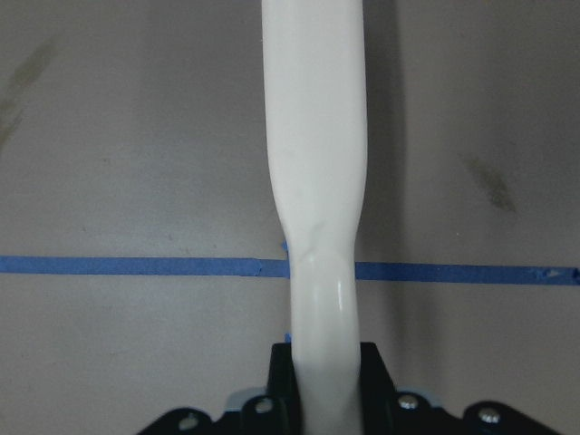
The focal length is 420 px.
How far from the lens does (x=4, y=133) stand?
233 mm

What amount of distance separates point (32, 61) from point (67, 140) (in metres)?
0.047

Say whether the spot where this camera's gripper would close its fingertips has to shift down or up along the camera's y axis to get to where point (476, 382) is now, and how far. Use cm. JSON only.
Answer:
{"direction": "down", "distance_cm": 3.4}

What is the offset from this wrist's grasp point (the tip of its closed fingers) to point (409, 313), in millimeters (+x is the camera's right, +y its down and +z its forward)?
(53, -5, 72)

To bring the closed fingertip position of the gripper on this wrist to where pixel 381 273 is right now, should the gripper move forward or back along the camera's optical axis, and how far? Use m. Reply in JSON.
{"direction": "forward", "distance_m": 0.071}

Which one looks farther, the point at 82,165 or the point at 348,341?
the point at 82,165

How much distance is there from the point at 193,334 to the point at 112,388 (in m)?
0.057

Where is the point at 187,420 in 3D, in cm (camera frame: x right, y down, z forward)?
(-2.6, 5.0, 10.5)

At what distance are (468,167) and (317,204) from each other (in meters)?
0.121

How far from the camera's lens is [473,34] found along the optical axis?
0.221 meters

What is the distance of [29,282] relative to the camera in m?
0.239

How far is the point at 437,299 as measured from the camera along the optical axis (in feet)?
0.759

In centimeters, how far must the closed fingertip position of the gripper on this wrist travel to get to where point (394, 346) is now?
8.8

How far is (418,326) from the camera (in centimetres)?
23.3

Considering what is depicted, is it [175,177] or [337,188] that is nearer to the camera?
[337,188]

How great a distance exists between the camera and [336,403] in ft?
0.443

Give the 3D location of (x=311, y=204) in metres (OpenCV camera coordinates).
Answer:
(0.007, -0.004, 0.144)

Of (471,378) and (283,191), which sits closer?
(283,191)

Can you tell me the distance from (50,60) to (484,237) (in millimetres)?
255

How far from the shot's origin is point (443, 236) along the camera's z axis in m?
0.229

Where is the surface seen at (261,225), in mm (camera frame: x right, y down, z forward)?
(-17, 4, 232)

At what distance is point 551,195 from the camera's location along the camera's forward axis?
226mm

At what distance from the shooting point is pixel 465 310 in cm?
23.1

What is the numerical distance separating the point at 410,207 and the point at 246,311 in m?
0.107

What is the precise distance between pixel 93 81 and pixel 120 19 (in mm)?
36
